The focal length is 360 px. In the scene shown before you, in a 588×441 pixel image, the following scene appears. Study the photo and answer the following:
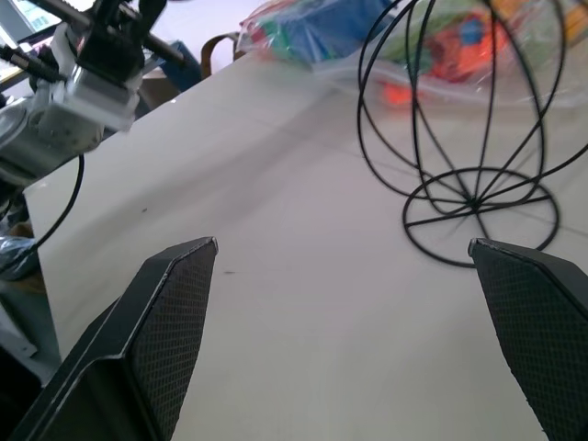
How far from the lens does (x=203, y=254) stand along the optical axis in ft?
0.297

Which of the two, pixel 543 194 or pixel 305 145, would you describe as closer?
pixel 543 194

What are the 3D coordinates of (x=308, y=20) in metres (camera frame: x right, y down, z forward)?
(0.029, -0.326, 0.594)

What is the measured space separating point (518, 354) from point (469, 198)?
0.951 feet

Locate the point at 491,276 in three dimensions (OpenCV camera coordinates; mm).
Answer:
(51, 15, 92)

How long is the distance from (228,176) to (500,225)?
347 mm

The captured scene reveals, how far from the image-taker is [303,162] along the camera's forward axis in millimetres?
487

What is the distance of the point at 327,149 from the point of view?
490 millimetres

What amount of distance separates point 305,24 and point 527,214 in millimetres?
462

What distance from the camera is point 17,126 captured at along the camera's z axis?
0.306 metres

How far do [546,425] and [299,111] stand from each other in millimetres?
576

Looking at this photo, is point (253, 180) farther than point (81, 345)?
Yes

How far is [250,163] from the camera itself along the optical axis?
52.6 cm

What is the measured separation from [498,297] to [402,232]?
257 mm

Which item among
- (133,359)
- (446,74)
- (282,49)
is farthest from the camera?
(282,49)

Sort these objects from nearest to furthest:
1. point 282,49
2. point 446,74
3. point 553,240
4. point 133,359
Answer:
point 133,359 → point 553,240 → point 446,74 → point 282,49

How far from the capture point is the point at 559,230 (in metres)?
0.287

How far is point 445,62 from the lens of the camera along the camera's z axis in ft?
1.457

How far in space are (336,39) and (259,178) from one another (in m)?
0.301

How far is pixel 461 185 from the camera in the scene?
35.7cm

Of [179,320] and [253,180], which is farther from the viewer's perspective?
[253,180]

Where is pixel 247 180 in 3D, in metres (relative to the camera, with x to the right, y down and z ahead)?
(-0.058, -0.052, 0.498)

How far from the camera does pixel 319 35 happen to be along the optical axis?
597 millimetres
